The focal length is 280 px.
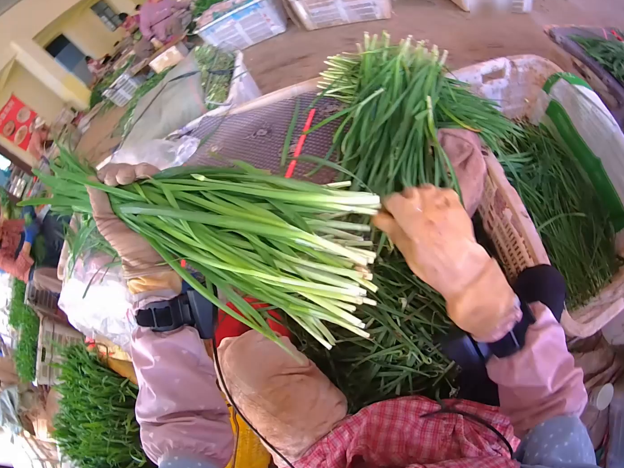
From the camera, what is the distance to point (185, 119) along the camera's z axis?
2.897 feet

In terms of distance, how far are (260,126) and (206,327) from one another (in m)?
0.549

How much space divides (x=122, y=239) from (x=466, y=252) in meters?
0.354

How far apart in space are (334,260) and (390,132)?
32.2cm

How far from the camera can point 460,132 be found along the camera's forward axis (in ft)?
1.492

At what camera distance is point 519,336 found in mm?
200

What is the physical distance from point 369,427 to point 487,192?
0.547m

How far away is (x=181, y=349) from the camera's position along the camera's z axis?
10.40 inches

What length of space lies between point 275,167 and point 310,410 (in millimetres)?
493

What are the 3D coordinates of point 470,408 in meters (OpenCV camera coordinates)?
(0.246, 0.264, 0.307)

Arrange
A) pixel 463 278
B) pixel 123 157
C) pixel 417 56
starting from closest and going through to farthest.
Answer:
pixel 463 278
pixel 417 56
pixel 123 157

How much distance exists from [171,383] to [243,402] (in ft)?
0.576

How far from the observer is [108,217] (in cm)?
24.4

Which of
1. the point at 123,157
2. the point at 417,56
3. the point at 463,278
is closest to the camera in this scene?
the point at 463,278

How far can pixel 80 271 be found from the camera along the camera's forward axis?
0.604m

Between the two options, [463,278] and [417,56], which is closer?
[463,278]

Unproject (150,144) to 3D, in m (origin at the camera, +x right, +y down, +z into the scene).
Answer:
(-0.528, -0.296, 0.765)

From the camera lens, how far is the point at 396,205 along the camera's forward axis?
0.872ft

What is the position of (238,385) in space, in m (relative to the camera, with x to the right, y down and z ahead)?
(-0.113, 0.240, 0.379)

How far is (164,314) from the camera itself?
0.265 m

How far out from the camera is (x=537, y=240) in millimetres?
364

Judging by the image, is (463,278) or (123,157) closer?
(463,278)
